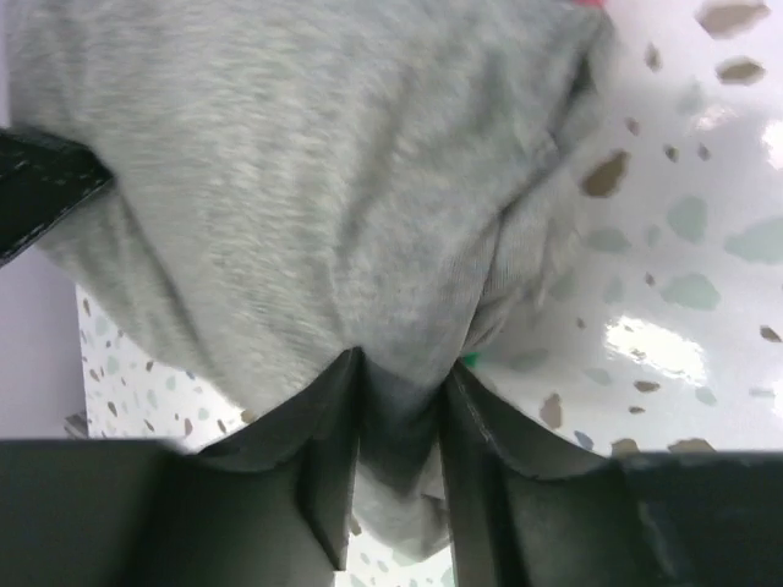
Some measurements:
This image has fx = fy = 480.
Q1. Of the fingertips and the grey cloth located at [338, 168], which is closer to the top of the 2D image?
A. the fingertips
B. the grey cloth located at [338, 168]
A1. B. the grey cloth located at [338, 168]

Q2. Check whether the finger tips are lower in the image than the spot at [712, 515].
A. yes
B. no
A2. B. no

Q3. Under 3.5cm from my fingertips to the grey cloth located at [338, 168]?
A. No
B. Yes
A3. A. No

